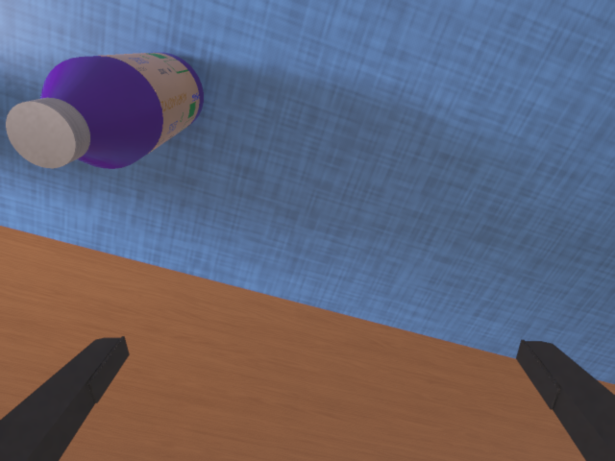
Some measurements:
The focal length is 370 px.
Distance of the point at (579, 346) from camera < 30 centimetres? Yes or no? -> no
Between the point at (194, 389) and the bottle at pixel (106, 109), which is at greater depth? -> the point at (194, 389)
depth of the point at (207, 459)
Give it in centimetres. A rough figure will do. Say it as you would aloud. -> one hundred seventy-eight centimetres
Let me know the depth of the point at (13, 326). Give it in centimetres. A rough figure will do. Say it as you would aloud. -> one hundred forty-one centimetres
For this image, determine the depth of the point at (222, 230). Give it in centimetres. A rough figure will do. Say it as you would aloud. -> thirty-eight centimetres
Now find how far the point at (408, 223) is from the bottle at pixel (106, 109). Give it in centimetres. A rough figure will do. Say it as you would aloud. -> twenty-eight centimetres
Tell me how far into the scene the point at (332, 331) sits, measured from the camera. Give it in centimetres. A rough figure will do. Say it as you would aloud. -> one hundred forty-two centimetres
